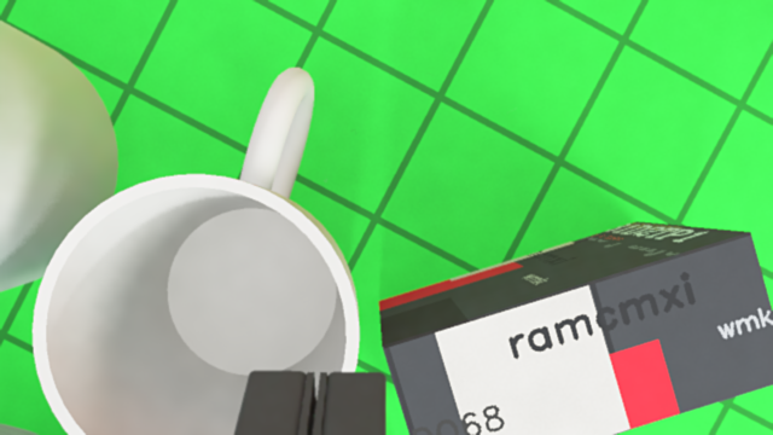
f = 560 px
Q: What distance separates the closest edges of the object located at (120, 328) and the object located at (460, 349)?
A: 0.3 inches
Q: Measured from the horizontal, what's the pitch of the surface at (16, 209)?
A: 89°
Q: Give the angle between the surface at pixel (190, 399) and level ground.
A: 83°
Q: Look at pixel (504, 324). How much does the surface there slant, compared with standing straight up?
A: 90°
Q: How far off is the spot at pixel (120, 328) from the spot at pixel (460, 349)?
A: 4.7 inches
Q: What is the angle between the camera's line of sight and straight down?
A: 3°
